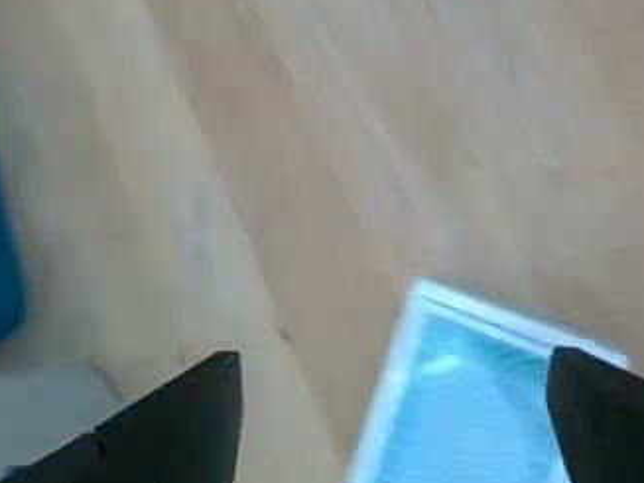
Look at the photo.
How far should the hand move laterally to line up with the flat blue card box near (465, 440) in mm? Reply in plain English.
30 mm right, roughly.
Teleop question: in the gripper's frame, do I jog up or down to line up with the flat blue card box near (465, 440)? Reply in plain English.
The gripper should go down.
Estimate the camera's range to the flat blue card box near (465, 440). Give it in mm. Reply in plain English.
Estimated at 192 mm.
